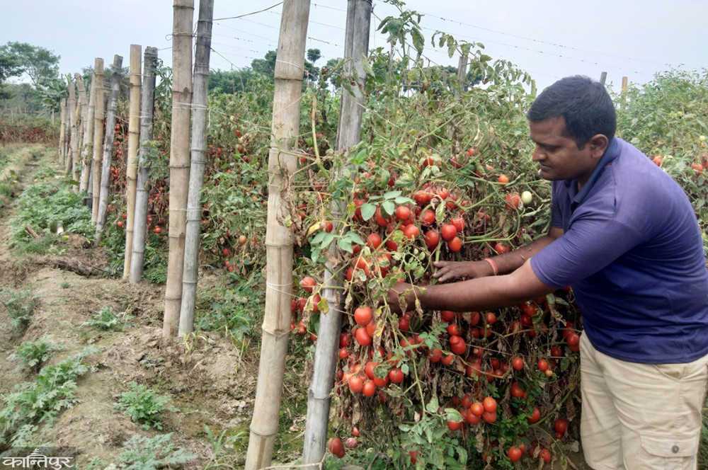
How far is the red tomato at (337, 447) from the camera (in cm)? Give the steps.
Endpoints: (338, 436), (338, 458)
Real size ≈ 9.3 cm
Apparent size = 458 - 436 = 22 px
Focal length ≈ 490 px
Depth = focal length * real size / apparent size = 490 * 9.3 / 22 = 207.1 cm
